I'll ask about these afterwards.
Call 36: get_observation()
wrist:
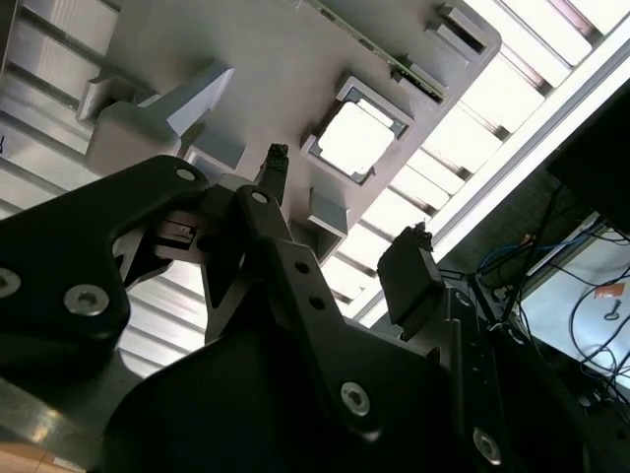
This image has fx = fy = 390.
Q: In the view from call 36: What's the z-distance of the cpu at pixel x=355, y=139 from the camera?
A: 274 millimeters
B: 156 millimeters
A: A
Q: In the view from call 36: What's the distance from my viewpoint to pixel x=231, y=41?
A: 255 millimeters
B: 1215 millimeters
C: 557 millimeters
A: A
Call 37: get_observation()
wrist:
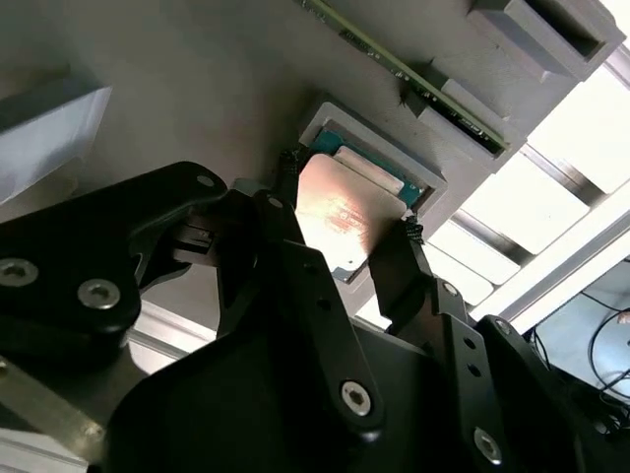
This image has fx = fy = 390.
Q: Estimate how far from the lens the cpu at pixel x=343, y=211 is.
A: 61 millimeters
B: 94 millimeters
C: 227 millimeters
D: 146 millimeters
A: D
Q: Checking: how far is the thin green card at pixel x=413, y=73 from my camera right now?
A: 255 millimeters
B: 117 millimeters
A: B
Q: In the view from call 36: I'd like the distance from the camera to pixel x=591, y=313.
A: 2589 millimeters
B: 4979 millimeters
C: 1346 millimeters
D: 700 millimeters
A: C
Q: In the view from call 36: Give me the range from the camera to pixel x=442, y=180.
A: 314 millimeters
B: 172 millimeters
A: A
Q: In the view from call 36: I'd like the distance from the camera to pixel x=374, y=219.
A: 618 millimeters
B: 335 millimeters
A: B
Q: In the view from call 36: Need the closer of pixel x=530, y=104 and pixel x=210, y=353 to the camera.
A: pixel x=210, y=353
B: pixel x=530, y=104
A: A
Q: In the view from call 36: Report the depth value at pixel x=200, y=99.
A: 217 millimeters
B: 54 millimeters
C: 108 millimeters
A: A
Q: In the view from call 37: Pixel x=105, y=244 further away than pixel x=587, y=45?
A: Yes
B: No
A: B
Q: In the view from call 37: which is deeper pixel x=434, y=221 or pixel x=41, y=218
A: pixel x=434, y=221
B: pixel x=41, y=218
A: A
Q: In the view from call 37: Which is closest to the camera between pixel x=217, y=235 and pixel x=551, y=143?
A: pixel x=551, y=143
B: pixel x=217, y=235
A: B
